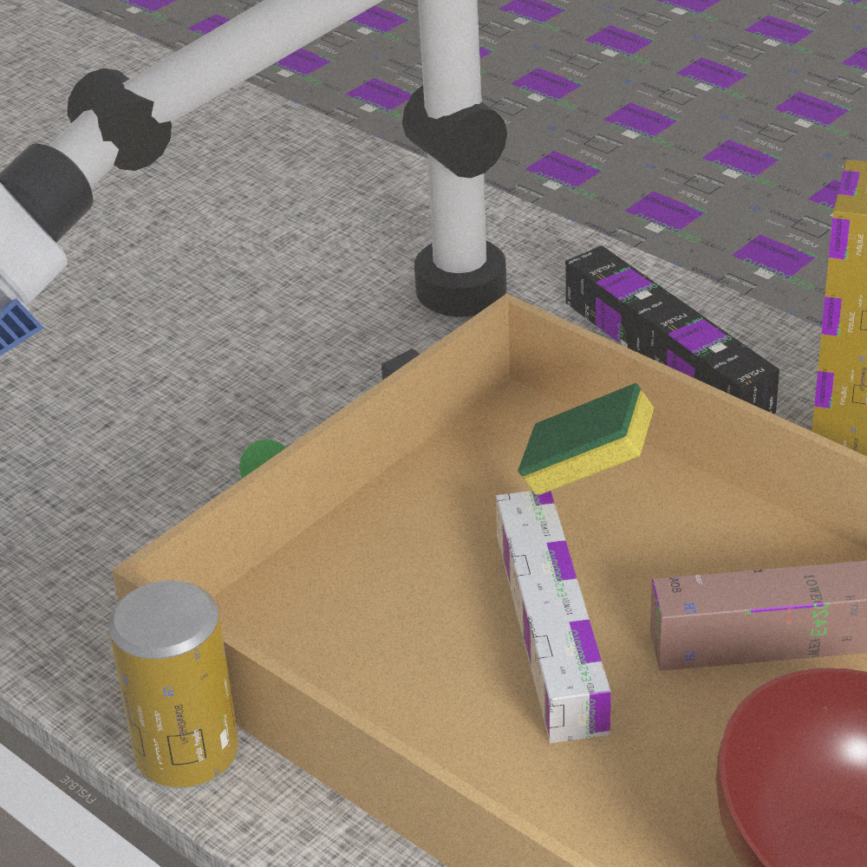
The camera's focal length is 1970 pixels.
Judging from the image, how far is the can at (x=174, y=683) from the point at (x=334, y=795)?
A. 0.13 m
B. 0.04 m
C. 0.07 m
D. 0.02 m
A

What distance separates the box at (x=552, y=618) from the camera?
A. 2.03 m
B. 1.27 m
B

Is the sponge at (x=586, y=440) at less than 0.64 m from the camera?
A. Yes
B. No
B

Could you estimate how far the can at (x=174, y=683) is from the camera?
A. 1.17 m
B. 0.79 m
A

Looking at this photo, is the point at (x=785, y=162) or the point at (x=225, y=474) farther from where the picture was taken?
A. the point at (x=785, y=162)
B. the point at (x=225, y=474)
A

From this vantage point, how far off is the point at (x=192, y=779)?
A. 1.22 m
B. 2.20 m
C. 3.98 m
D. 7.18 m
A

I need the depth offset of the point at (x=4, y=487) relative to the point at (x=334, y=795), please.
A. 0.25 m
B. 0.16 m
A

